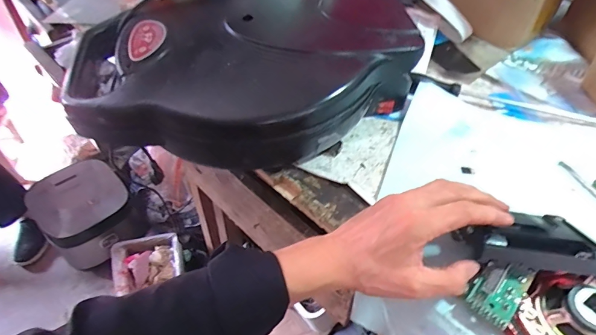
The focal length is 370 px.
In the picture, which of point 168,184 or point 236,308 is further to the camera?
point 168,184

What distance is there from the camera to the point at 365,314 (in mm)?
363

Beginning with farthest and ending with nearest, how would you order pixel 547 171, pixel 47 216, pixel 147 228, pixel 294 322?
1. pixel 147 228
2. pixel 47 216
3. pixel 294 322
4. pixel 547 171

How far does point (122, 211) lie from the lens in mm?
1062

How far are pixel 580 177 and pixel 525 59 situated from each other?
10.40 inches

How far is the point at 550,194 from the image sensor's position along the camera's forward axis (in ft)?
1.386

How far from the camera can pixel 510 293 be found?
313 millimetres

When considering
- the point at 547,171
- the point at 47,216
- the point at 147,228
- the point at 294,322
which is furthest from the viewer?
the point at 147,228

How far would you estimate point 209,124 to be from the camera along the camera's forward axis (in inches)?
14.95

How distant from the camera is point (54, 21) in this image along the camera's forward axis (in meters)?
0.681

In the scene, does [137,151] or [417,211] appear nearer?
[417,211]

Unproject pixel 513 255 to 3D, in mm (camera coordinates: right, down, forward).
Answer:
(181, 74, 309)

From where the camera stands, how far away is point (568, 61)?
1.929ft

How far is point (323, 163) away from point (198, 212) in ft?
2.658

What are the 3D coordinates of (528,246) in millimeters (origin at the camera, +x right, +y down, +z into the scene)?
(195, 67, 311)

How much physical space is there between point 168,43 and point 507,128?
45.1 centimetres

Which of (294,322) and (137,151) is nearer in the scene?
(294,322)

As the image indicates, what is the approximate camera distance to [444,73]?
588mm

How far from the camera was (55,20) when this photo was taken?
67.8cm

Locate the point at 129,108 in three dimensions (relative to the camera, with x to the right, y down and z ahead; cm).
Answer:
(-17.9, -6.3, 39.1)

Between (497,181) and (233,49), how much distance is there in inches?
13.65

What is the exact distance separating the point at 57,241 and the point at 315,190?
0.898m

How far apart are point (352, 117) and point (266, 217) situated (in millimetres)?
184
